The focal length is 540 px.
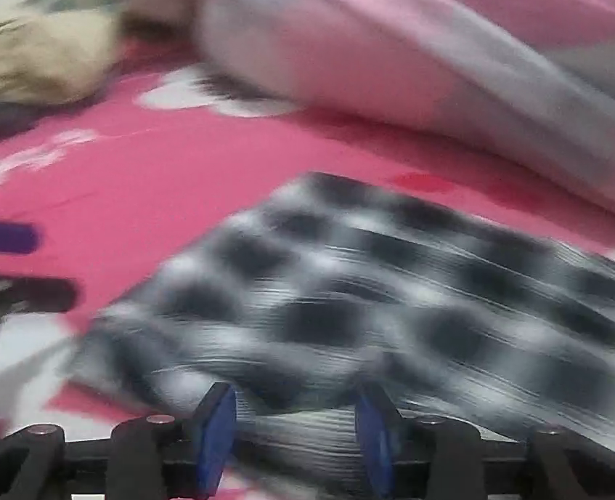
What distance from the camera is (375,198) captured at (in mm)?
374

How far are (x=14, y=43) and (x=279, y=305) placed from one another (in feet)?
1.584

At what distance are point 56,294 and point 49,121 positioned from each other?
377 millimetres

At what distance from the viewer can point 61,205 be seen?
0.394m

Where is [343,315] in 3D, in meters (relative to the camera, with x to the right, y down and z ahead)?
(0.019, 0.034, 0.279)

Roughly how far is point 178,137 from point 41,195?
15.5 centimetres

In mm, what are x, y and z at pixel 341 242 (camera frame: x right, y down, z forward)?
(21, -5, 341)

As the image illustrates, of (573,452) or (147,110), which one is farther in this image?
(147,110)

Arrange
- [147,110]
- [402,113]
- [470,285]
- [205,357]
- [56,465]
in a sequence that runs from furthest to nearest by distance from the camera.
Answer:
[147,110] > [402,113] > [470,285] > [205,357] > [56,465]

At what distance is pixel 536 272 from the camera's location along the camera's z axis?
1.021 feet

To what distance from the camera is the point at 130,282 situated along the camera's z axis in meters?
0.314

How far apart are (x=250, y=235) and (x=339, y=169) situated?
0.500ft

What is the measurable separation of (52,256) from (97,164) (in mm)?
147

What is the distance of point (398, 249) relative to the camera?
0.332 m

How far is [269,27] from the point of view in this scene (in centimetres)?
51.9

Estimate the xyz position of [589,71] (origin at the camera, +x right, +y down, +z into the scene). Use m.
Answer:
(0.200, -0.128, 0.334)

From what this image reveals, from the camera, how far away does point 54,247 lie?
0.343 metres

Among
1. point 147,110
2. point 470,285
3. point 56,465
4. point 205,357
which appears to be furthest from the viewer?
point 147,110

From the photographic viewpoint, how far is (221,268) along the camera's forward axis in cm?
30.6

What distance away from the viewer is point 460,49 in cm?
39.1

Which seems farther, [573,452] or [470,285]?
[470,285]

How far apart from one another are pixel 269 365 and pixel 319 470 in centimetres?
6.0
